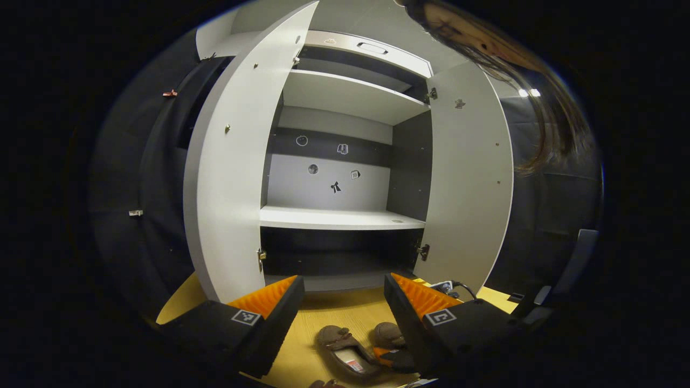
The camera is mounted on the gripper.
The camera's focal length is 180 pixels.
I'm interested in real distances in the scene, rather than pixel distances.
[request] Checking: how far is the point at x=377, y=206 from the point at x=339, y=92? Roughly is fine. Tell me briefly.
[reply] Best guess: 21 inches.
[request] The point at x=211, y=171 and the point at x=239, y=125: distance? Roughly is fine. Tell me briefly.
[reply] Looks like 3 inches.
[request] Does the point at x=211, y=171 lie farther from the camera than the point at x=377, y=206? Return a boolean.
[reply] False
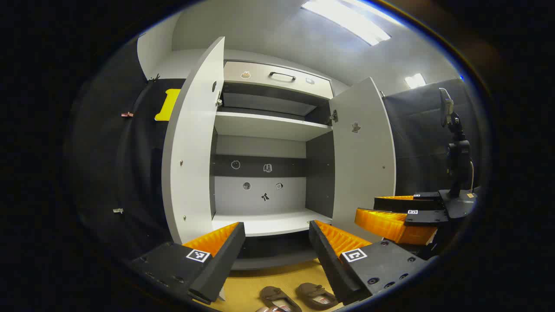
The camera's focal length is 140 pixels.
[request] Checking: how far is the point at x=301, y=137 from the point at x=315, y=96? Roughly is fine. Tell me briefly.
[reply] Best guess: 10 inches.
[request] The point at x=256, y=245 and the point at x=327, y=63: distance? Roughly is fine. Tell me briefly.
[reply] Looks like 95 inches.
[request] Does the point at x=177, y=127 lie farther from the camera than the point at x=256, y=245? Return a boolean.
[reply] False
